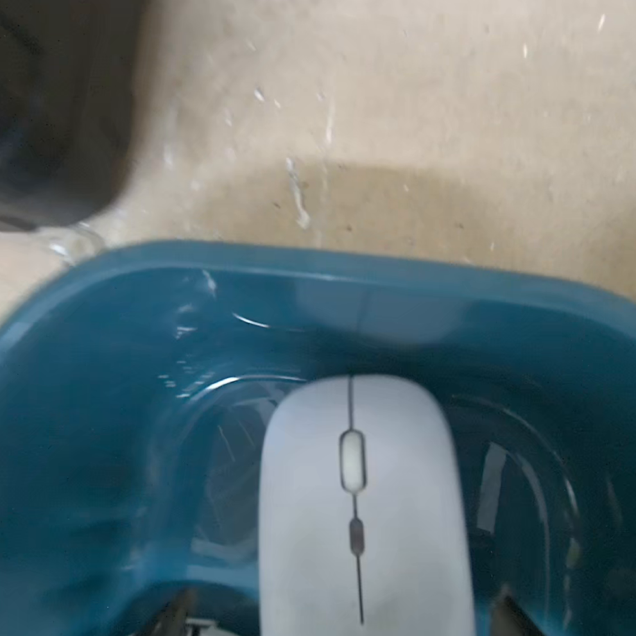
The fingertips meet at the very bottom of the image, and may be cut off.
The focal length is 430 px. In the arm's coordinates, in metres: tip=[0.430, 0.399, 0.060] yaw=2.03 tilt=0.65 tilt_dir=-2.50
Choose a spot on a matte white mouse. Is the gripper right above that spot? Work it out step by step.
Matte white mouse: at (364, 545)
Spot straight below the gripper: (339, 612)
Offset right in the picture ≈ 0.006 m
Offset up in the picture ≈ 0.014 m
Picture right, in the arm's axes = (cos(yaw), sin(yaw)) = (cos(2.03), sin(2.03)) = (-0.443, 0.896)
Picture up, in the arm's axes = (-sin(yaw), cos(yaw)) = (-0.896, -0.443)
Move = offset right × picture right + offset up × picture up = 0.006 × (-0.443, 0.896) + 0.014 × (-0.896, -0.443) = (-0.015, -0.001) m
Goal = tip + move = (0.430, 0.399) + (-0.015, -0.001) = (0.415, 0.398) m
Length of the move = √((-0.015)² + (-0.001)²) = 0.015 m
Lined up (within 0.02 m)? 0.015 < 0.02, so yes
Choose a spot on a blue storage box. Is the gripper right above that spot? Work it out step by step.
Blue storage box: at (115, 534)
Spot straight below the gripper: (339, 612)
Offset right in the picture ≈ -0.074 m
Offset up in the picture ≈ 0.011 m
Picture right, in the arm's axes = (cos(yaw), sin(yaw)) = (cos(2.03), sin(2.03)) = (-0.443, 0.896)
Picture up, in the arm's axes = (-sin(yaw), cos(yaw)) = (-0.896, -0.443)
Move = offset right × picture right + offset up × picture up = -0.074 × (-0.443, 0.896) + 0.011 × (-0.896, -0.443) = (0.023, -0.071) m
Goal = tip + move = (0.430, 0.399) + (0.023, -0.071) = (0.453, 0.328) m
Length of the move = √(0.023² + (-0.071)²) = 0.075 m
Lined up (within 0.02 m)? 0.075 ≥ 0.02, so no
